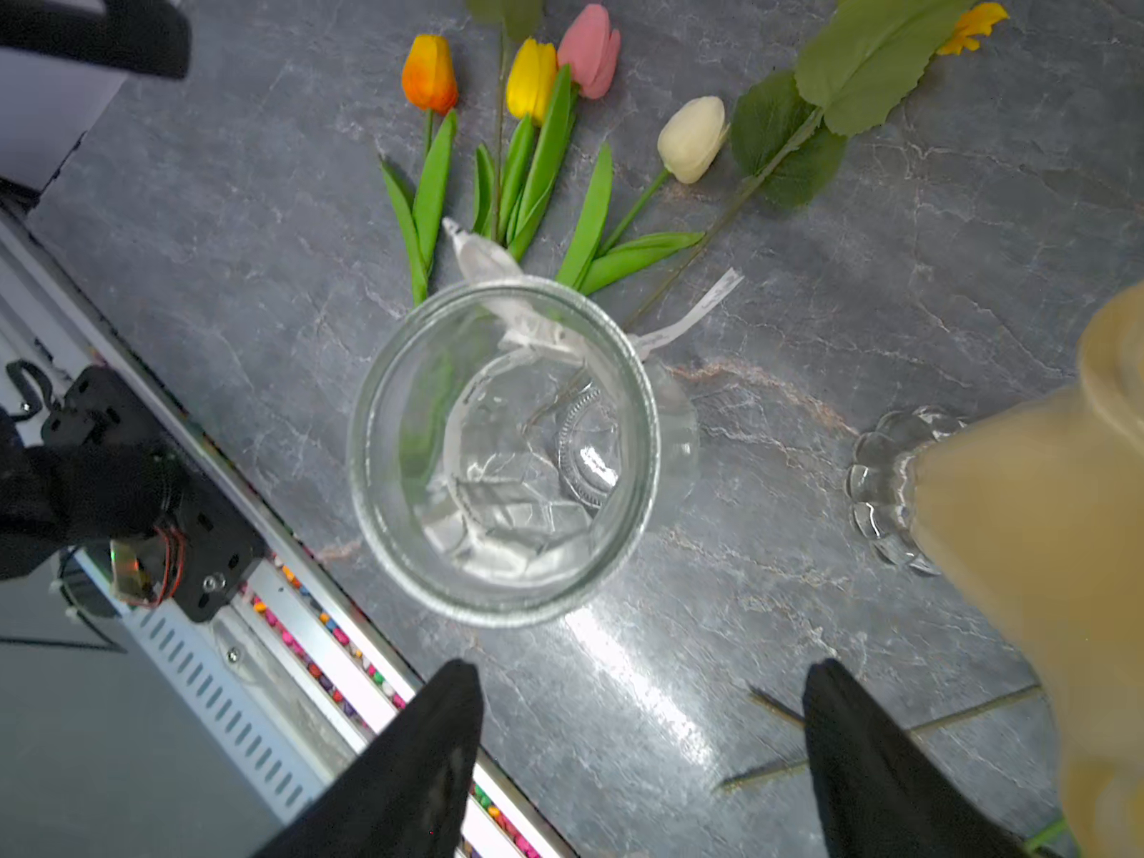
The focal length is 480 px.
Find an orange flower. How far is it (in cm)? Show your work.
Pixel: (426, 79)
Edges: (401, 79), (453, 71)
Size in pixels = sqrt((453 - 401)^2 + (79 - 71)^2) = 53 px
Real size: about 3.5 cm
Distance = focal length * real size / size in pixels = 480 * 3.5 / 53 = 31.7 cm
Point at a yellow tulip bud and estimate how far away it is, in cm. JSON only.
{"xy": [535, 61], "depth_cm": 30.0}
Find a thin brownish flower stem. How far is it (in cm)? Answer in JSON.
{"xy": [807, 129], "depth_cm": 28.1}
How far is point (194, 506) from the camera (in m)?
0.35
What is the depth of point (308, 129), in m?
0.36
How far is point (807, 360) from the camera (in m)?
0.30
